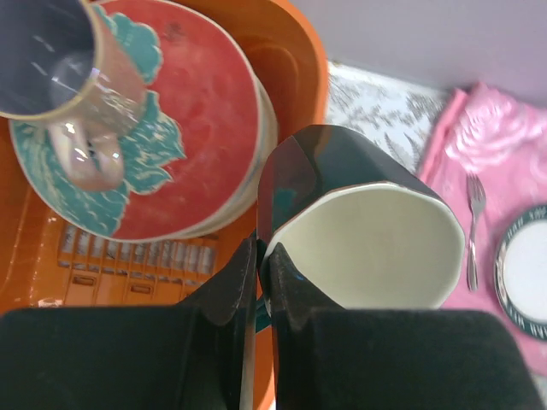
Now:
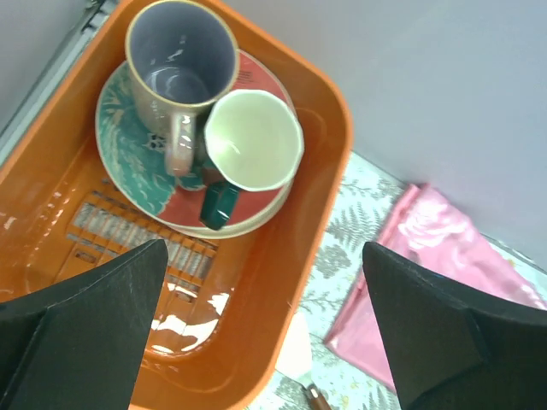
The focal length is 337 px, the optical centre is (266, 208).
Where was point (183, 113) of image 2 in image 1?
[57, 123]
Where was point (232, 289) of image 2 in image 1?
hidden
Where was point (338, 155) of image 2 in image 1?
[314, 97]
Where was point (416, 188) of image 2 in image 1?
[463, 93]
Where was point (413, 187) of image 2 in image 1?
[459, 93]
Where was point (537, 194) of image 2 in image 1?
out of view
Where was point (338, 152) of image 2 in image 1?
[314, 93]
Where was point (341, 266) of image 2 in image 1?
hidden
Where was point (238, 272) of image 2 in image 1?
hidden
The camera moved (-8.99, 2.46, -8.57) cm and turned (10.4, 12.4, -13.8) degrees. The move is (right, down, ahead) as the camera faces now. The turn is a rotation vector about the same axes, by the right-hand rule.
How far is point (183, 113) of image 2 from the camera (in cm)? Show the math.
Match in image 1: (57, 123)
Lens distortion: small
Without the rotation = (57, 123) rotated by (-10.4, -12.4, 13.8) degrees = (-23, 115)
Shift in x = -23 - 183 = -206 px
Pixels from centre = -23 - 266 = -289 px
Depth = (focal length · move right - pixels from centre · move ahead) / shift = (337 · (-8.99) - (-289) · (-8.57)) / (-206) = (-3029.63 - 2476.73) / (-206) = -5506.36 / (-206) = 26.7 cm
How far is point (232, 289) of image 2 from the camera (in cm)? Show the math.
Match in image 1: hidden, so can't triangulate
Depth ≈ 45.2 cm
